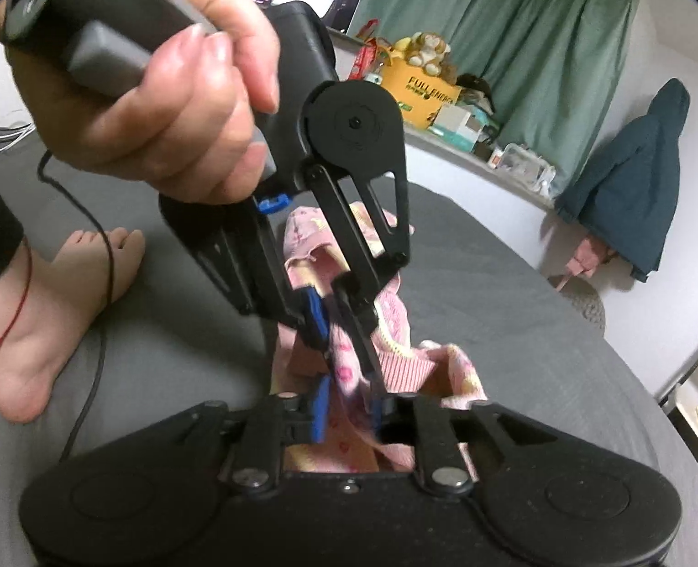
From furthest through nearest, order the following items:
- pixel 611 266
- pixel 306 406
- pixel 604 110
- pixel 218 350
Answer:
1. pixel 611 266
2. pixel 604 110
3. pixel 218 350
4. pixel 306 406

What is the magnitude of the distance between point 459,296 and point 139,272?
0.416 meters

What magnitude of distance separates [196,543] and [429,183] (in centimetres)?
103.7

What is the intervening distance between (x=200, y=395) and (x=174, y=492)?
0.603 ft

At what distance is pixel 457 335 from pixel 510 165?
1.315 metres

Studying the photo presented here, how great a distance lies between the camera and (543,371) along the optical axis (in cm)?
40.6

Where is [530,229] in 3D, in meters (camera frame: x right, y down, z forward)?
(0.867, -0.269, 1.445)

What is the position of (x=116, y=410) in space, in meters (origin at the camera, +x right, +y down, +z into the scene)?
(-0.153, 0.080, 0.171)

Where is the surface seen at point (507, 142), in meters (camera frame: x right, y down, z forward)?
(0.771, -0.704, 1.428)

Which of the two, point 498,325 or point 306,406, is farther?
point 498,325

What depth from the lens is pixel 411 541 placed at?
0.129 ft

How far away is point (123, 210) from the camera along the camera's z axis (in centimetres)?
34.1

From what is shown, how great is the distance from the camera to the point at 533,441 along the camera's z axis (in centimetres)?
6.7

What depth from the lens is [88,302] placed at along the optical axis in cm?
19.5

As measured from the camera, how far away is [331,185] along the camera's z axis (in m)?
0.157

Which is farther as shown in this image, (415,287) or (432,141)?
(432,141)

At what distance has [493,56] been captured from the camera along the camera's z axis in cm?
142.1

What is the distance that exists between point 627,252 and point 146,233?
1686 mm

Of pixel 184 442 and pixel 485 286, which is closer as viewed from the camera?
pixel 184 442

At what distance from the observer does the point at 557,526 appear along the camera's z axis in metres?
0.036

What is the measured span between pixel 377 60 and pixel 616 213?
1189 mm

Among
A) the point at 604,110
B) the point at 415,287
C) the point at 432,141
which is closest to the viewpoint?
the point at 415,287

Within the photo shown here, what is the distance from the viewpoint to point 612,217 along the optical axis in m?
1.138
